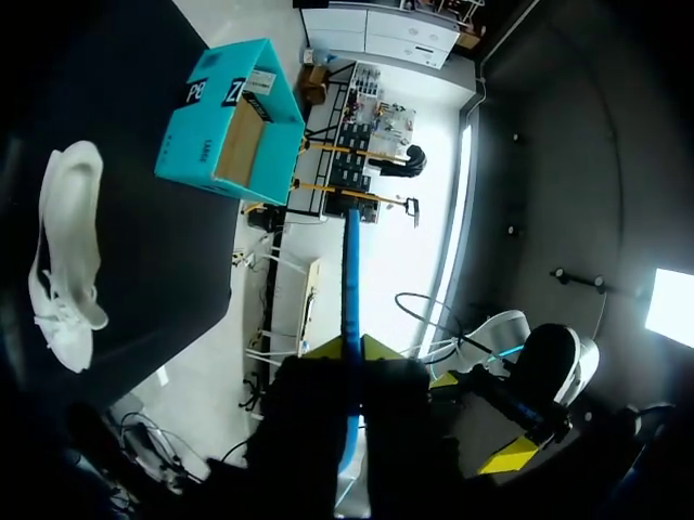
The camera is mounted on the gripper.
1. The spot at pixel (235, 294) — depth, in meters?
2.268 m
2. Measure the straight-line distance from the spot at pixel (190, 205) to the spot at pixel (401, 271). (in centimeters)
296.6 cm
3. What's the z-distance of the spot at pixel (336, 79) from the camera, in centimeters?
277.0 cm
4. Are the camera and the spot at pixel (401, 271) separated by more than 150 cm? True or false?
true
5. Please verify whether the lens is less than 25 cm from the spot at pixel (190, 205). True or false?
false
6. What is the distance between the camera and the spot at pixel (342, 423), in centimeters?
5.6 cm
